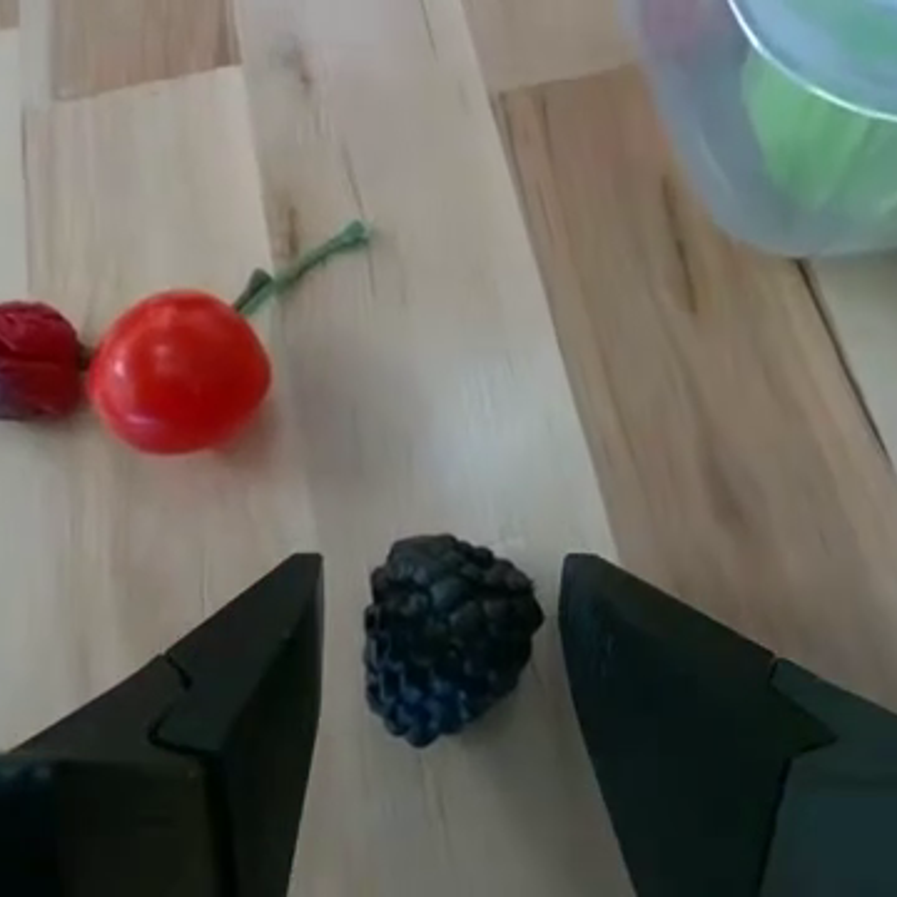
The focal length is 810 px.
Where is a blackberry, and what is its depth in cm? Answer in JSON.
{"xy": [454, 619], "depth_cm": 9.8}
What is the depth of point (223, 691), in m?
0.067
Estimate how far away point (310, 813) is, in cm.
11.2
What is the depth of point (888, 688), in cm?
11.0
